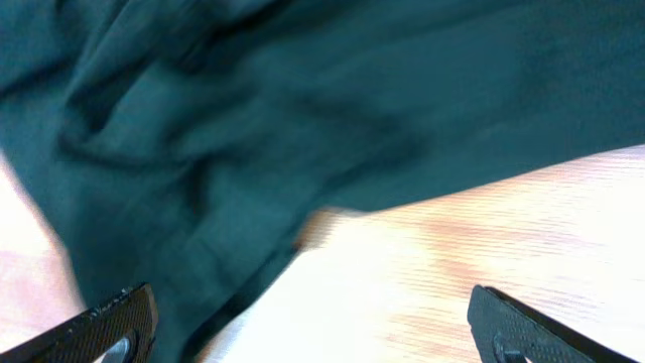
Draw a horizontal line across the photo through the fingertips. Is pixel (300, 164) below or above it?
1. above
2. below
1
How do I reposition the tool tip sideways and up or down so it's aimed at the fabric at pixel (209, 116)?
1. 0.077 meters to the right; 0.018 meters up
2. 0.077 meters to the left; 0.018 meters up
2
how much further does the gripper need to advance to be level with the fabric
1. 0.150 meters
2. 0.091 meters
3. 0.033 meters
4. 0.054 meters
1
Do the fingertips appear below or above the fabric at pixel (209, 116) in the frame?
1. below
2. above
1
